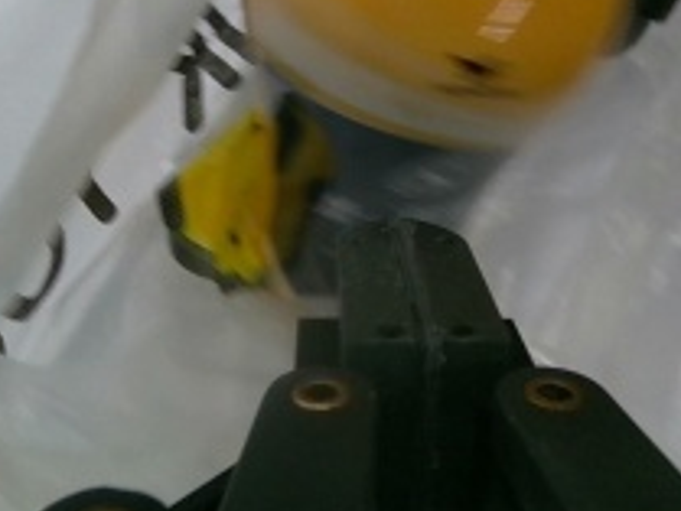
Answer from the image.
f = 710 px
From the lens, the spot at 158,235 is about eight inches away.
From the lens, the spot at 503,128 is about four inches away.
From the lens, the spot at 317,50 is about four inches away.
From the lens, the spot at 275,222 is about six inches away.
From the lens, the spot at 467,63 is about four inches away.
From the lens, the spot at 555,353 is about eight inches away.
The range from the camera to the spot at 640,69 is eleven inches.
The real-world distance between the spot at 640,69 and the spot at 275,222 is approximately seven inches.
